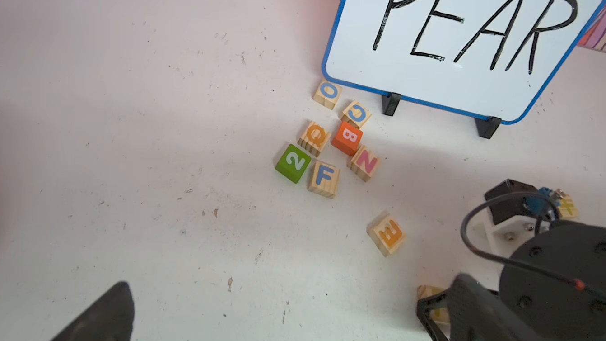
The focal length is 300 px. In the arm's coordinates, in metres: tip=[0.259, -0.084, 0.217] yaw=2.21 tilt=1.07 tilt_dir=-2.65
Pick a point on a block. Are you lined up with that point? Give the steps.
Block: pixel (387, 235)
Spot straight below the gripper: (218, 326)
Gap right in the picture ≈ 0.166 m
Gap up in the picture ≈ 0.078 m
Picture right, in the arm's axes = (cos(yaw), sin(yaw)) = (cos(2.21), sin(2.21)) = (-0.597, 0.803)
Picture up, in the arm's axes = (-sin(yaw), cos(yaw)) = (-0.803, -0.597)
Move = gap right · picture right + gap up · picture up = 0.166 · (-0.597, 0.803) + 0.078 · (-0.803, -0.597) = (-0.162, 0.087) m
Goal = tip + move = (0.259, -0.084) + (-0.162, 0.087) = (0.097, 0.003) m
Length of the move = √((-0.162)² + 0.087²) = 0.184 m
Lined up (within 0.02 m)? 0.184 ≥ 0.02, so no
